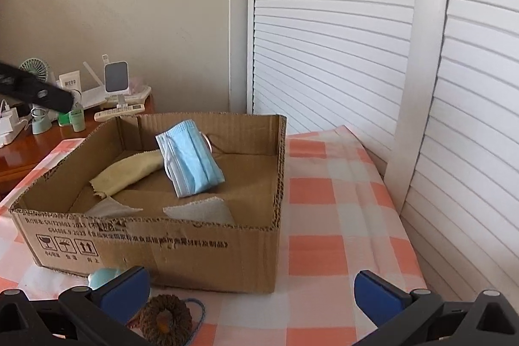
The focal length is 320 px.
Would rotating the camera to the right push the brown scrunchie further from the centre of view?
yes

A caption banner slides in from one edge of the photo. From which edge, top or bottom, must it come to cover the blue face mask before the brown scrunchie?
top

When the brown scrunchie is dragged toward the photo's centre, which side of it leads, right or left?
right

